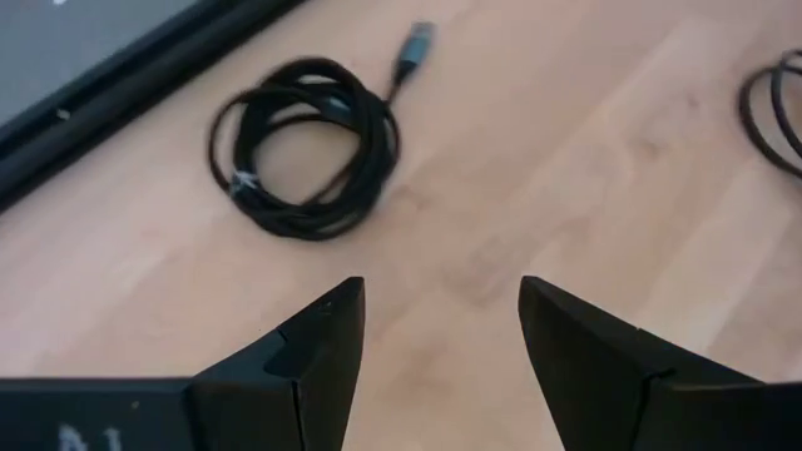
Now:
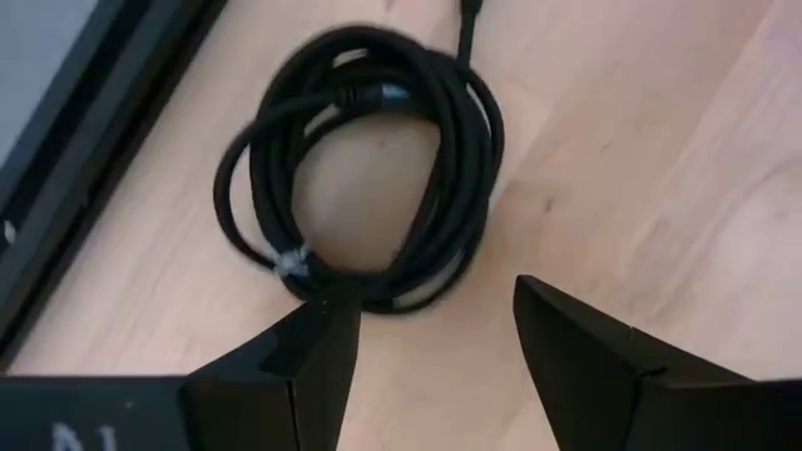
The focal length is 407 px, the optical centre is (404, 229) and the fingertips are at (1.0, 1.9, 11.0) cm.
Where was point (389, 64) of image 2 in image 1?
[338, 87]
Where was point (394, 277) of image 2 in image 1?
[306, 211]
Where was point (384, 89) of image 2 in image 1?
[331, 99]
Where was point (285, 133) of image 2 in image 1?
[265, 109]
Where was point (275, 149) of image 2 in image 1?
[257, 116]
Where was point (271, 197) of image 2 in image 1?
[242, 144]
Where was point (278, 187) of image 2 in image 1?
[254, 137]
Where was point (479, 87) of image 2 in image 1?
[390, 121]
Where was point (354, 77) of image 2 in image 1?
[315, 88]
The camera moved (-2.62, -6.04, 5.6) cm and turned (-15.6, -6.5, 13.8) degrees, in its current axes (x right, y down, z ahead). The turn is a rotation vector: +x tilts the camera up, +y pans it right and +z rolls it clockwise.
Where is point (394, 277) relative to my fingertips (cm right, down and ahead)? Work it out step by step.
In image 1: (306, 211)
Lens distortion: small
Without the rotation = (306, 211) rotated by (15.6, 6.5, -13.8) degrees = (335, 118)
Disparity in y = 118 − 277 = -159 px
Pixels from centre = 118 − 229 = -111 px
Depth = (focal length × move down − pixels from centre × move ahead) / disparity = (407 × (-6.04) − (-111) × 5.6) / (-159) = (-2458.28 − (-621.6)) / (-159) = -1836.68 / (-159) = 11.6 cm
Right of the camera = (x − centre x) × depth / focal length = (394 − 404) × 11.6 / 407 = -0.3 cm
Down from the camera = (y − centre y) × depth / focal length = (277 − 229) × 11.6 / 407 = 1.4 cm
Offset = (right, down, depth) − fingertips = (-0.3, 1.4, 11.6) − (1.0, 1.9, 11.0) = (-1.3, -0.5, 0.6) cm
Between the fingers? maybe
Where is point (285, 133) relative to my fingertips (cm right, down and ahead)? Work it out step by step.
In image 1: (265, 109)
Lens distortion: small
Without the rotation = (265, 109) rotated by (15.6, 6.5, -13.8) degrees = (262, 19)
Disparity in y = 19 − 133 = -114 px
Pixels from centre = 19 − 229 = -210 px
Depth = (focal length × move down − pixels from centre × move ahead) / disparity = (407 × (-6.04) − (-210) × 5.6) / (-114) = (-2458.28 − (-1176)) / (-114) = -1282.28 / (-114) = 11.2 cm
Right of the camera = (x − centre x) × depth / focal length = (285 − 404) × 11.2 / 407 = -3.3 cm
Down from the camera = (y − centre y) × depth / focal length = (133 − 229) × 11.2 / 407 = -2.6 cm
Offset = (right, down, depth) − fingertips = (-3.3, -2.6, 11.2) − (1.0, 1.9, 11.0) = (-4.3, -4.5, 0.2) cm
Between the fingers? no
